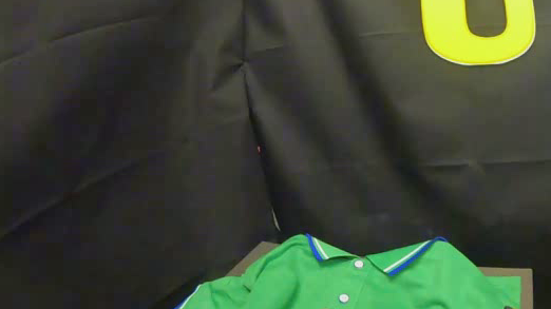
what depth is pixel (x=362, y=103) at
I need it in inches. Use a full sentence.

The distance from the camera to pixel (x=362, y=103) is 34.9 in.

Looking at this photo, what's the depth of pixel (x=248, y=119) (inches)? Use a full sentence.

The distance from the camera to pixel (x=248, y=119) is 38.9 in.

Find the distance between pixel (x=372, y=40) and the camera. I need it in inches. Use a full sentence.

The range from the camera to pixel (x=372, y=40) is 32.6 in.

How far is it from pixel (x=362, y=103) over to pixel (x=146, y=140) (inches)? Use a full sentence.

Going straight from pixel (x=362, y=103) to pixel (x=146, y=140) covers 22.4 in.

If I drew a straight line from pixel (x=248, y=119) to pixel (x=372, y=40), how long would it be (inches)? Use a full sentence.

The distance from pixel (x=248, y=119) to pixel (x=372, y=40) is 16.3 in.

what is distance of pixel (x=146, y=140) to the camera
I need it in inches. Use a full sentence.

Measured from the camera, pixel (x=146, y=140) is 32.3 in away.

Camera-to-pixel (x=155, y=213) range (inches)? Use a full sentence.

Pixel (x=155, y=213) has a depth from the camera of 32.9 in.

What depth does the camera see pixel (x=138, y=216) at (inches)? Use a full sentence.

Pixel (x=138, y=216) appears at a camera distance of 31.8 in.

